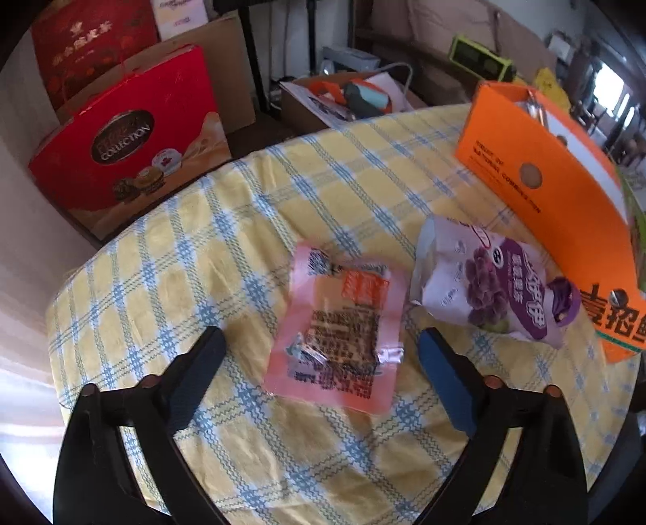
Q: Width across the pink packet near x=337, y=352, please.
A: The width of the pink packet near x=337, y=352 is 0.056 m.
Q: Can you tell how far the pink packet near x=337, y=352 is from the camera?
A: The pink packet near x=337, y=352 sits 0.104 m from the camera.
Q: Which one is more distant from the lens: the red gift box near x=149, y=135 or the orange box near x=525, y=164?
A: Of the red gift box near x=149, y=135 and the orange box near x=525, y=164, the one farther from the camera is the red gift box.
